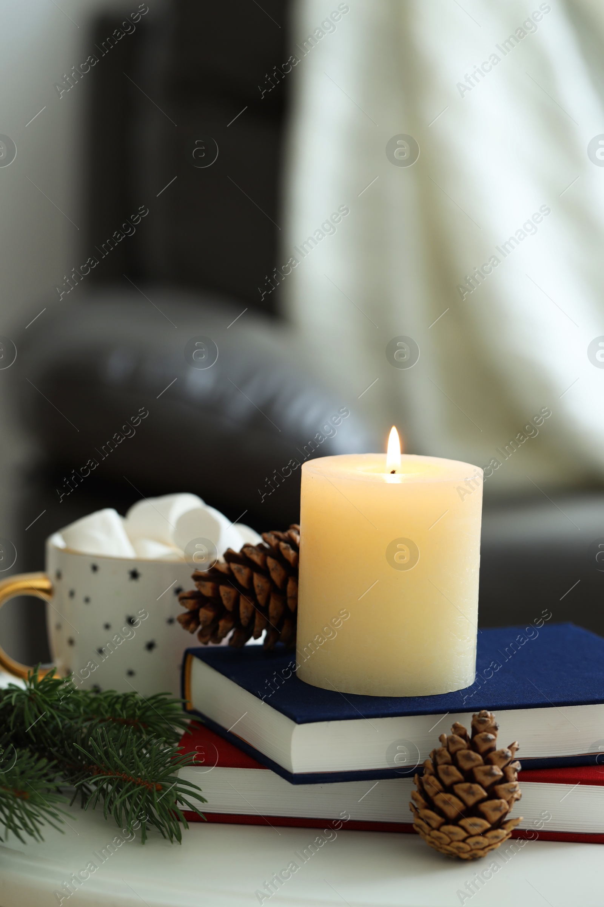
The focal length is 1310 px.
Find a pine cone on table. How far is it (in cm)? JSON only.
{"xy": [467, 792], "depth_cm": 49.6}
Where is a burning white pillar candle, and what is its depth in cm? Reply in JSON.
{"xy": [389, 572], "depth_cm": 53.5}
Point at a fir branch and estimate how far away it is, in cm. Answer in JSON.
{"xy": [139, 783], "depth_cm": 52.5}
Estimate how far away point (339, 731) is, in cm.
52.0
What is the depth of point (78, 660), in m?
0.65
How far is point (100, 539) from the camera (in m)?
0.67
